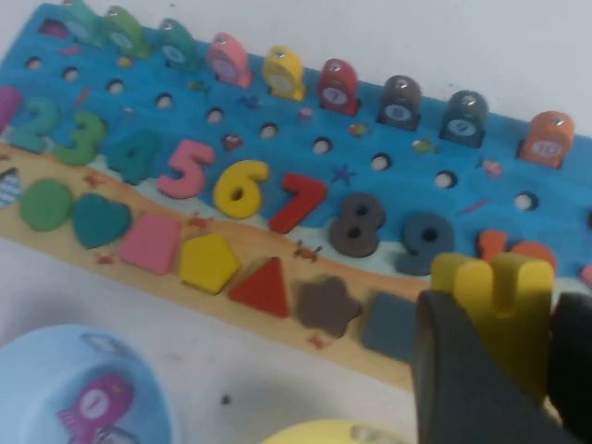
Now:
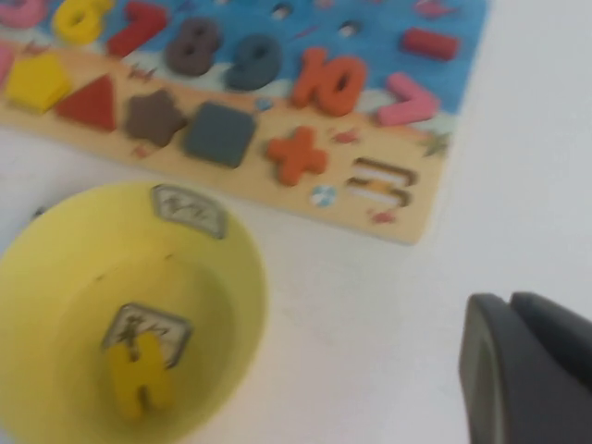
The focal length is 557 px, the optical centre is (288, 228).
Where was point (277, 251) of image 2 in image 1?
out of view
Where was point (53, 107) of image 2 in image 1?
[225, 289]
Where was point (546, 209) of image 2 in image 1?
out of view
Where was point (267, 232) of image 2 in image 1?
out of view
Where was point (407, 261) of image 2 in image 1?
out of view
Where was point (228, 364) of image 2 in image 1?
out of view
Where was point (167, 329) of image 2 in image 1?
out of view
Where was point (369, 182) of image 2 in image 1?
hidden
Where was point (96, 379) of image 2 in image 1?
out of view
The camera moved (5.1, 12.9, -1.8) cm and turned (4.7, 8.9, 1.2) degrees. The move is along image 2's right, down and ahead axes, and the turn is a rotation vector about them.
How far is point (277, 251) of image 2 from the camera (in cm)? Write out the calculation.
Match in image 1: out of view, so can't triangulate
Depth ≈ 29.3 cm
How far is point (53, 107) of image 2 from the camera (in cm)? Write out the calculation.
Match in image 1: (225, 289)
Lens distortion: small
Corrected for the turn = (225, 289) rotated by (-4.7, -8.9, -1.2) degrees = (135, 341)
Disparity in y = 341 - 107 = 234 px
Pixels from centre = 341 - 228 = 113 px
Depth = (focal length × move down - pixels from centre × move ahead) / disparity = (557 × 12.9 - 113 × (-1.8)) / 234 = (7185.3 - (-203.4)) / 234 = 7388.7 / 234 = 31.6 cm
